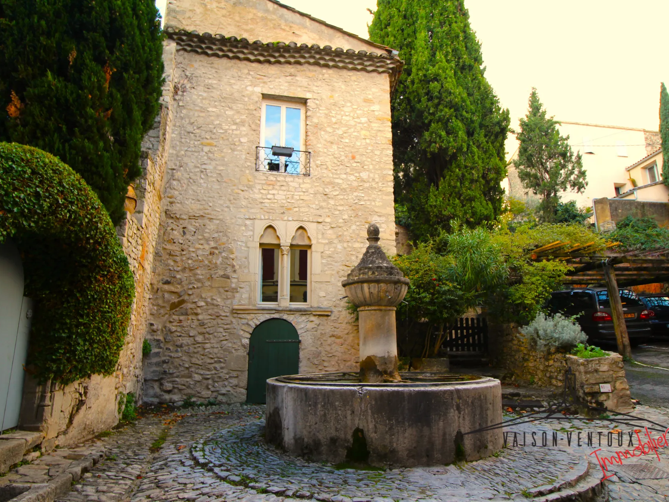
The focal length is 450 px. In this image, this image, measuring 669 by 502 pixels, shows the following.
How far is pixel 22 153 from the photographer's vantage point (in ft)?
12.6

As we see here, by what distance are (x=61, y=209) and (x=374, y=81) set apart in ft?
27.7

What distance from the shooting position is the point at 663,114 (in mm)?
20211

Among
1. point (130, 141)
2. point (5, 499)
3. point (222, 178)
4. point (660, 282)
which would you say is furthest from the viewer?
point (660, 282)

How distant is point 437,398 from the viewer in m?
4.17

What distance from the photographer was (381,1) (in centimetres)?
1499

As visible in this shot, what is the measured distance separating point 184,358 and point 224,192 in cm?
344

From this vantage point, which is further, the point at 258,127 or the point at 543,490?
the point at 258,127

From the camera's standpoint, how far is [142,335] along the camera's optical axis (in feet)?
26.9

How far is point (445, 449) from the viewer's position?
4.12 m

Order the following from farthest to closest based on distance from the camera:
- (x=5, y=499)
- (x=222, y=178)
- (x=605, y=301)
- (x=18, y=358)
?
(x=605, y=301)
(x=222, y=178)
(x=18, y=358)
(x=5, y=499)

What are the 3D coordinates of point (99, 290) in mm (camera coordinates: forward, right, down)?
(5083, -2682, 452)

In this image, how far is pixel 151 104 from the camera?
6.94 metres

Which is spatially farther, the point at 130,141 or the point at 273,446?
the point at 130,141

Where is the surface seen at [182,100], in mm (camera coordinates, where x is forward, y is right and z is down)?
(9688, -3310, -3271)

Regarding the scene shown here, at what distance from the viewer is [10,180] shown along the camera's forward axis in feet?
11.6

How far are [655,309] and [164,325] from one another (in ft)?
43.1

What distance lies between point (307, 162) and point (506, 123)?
645cm

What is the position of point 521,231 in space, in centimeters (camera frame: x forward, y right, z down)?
(1052, 437, -45)

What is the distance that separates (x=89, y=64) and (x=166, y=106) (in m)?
3.64

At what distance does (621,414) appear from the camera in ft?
18.5

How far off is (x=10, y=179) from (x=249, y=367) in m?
6.00
